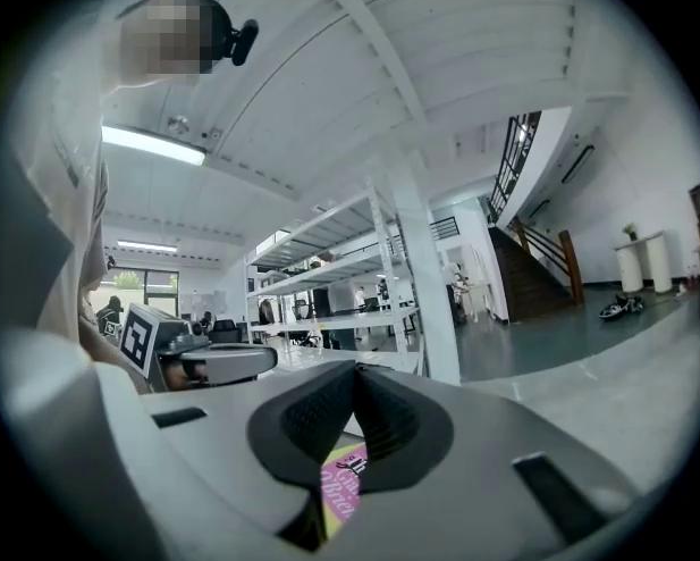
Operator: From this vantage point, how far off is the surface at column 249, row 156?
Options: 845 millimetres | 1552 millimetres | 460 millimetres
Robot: 1552 millimetres
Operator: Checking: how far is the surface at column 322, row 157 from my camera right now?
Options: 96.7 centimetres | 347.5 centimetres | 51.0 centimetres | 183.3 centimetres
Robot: 183.3 centimetres
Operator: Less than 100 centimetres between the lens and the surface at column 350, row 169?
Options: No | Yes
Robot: No
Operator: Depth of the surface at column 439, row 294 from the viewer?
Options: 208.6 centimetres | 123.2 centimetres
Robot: 123.2 centimetres
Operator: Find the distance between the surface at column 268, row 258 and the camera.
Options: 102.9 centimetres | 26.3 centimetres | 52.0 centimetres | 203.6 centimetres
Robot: 203.6 centimetres
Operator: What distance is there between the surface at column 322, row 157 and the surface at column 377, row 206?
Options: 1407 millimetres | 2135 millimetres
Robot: 1407 millimetres
